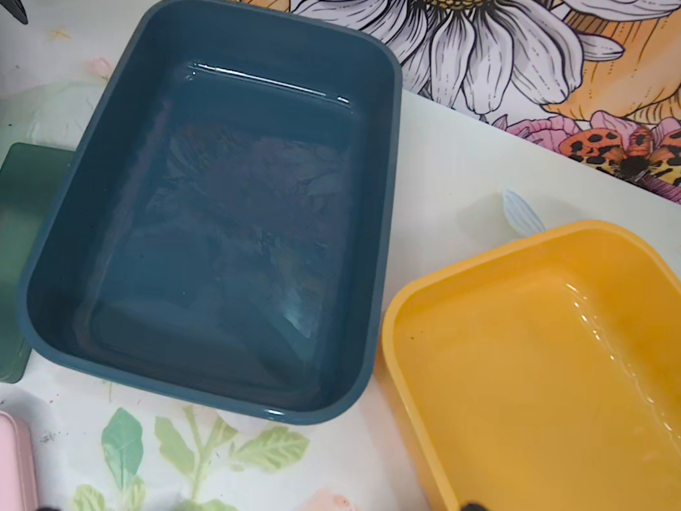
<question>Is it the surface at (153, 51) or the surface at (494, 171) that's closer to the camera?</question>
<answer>surface at (153, 51)</answer>
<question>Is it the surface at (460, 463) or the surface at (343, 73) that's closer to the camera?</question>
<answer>surface at (460, 463)</answer>
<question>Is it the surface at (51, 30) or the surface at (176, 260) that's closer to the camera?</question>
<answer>surface at (176, 260)</answer>
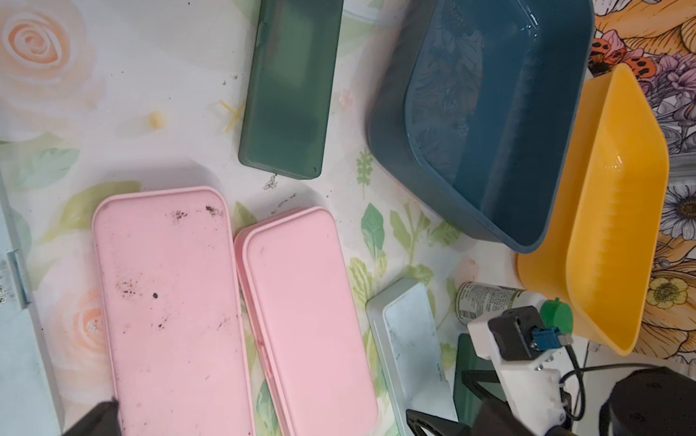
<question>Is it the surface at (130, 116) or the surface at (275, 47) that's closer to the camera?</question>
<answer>surface at (130, 116)</answer>
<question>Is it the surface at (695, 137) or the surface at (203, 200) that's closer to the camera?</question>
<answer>surface at (203, 200)</answer>
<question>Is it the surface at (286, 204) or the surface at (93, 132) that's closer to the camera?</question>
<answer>surface at (93, 132)</answer>
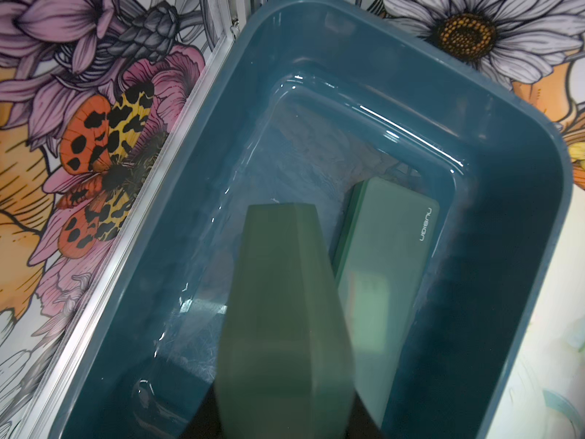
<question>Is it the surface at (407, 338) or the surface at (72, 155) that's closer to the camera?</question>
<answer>surface at (72, 155)</answer>
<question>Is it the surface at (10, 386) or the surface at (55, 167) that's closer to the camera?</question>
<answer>surface at (55, 167)</answer>
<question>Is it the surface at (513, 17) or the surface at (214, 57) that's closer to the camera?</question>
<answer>surface at (513, 17)</answer>
